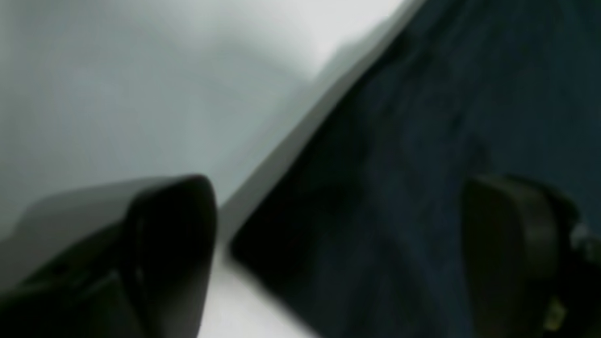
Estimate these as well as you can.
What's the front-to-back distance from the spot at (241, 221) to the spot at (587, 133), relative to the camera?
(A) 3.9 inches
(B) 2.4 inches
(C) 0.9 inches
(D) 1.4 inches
(A) 3.9 inches
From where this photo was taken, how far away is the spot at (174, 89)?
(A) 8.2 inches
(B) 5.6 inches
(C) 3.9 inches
(B) 5.6 inches
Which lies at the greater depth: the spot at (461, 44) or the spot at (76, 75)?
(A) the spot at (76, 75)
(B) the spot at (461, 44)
(B) the spot at (461, 44)
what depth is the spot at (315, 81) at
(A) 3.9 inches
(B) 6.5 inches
(B) 6.5 inches
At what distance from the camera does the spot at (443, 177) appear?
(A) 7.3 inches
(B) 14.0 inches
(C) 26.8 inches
(A) 7.3 inches
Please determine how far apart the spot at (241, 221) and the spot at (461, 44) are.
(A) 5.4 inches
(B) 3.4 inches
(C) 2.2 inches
(A) 5.4 inches
